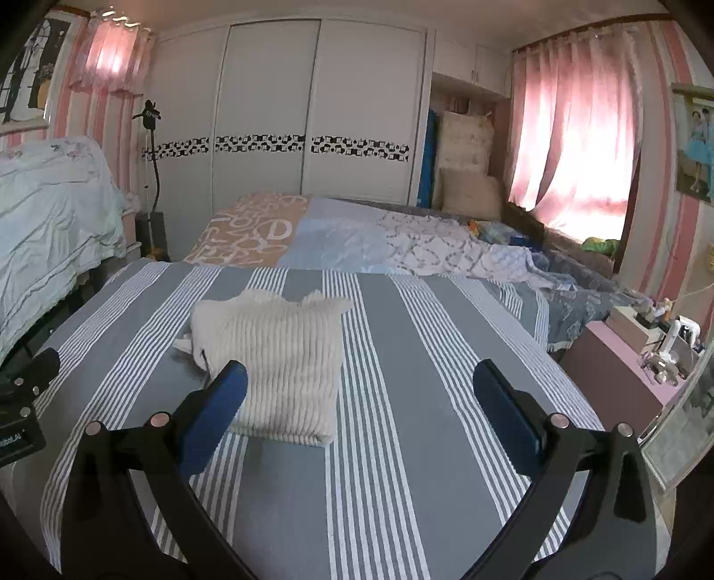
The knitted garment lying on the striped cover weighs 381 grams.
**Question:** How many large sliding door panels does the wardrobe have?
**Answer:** Three

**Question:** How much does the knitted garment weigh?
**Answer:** 381 grams

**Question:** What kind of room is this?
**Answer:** Bedroom

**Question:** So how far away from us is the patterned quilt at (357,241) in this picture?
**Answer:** 1.31 m or so.

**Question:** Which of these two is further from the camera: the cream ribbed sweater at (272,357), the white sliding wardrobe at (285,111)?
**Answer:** The white sliding wardrobe sits farther back.

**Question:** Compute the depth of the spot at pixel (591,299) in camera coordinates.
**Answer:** The depth is 0.82 m.

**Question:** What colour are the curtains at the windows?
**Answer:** Pink

